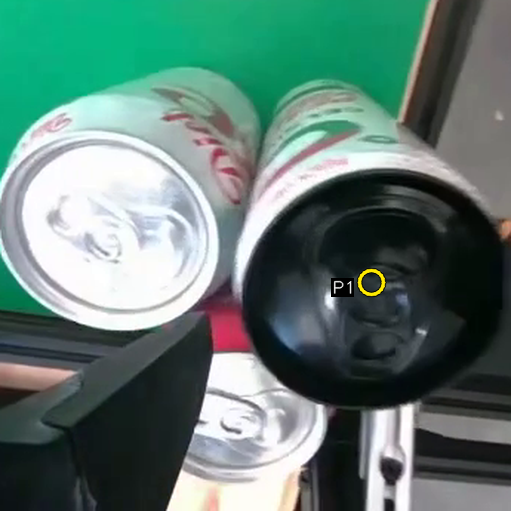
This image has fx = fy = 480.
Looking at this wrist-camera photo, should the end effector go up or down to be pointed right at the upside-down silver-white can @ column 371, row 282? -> up
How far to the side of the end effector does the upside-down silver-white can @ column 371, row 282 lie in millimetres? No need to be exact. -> left 2 mm
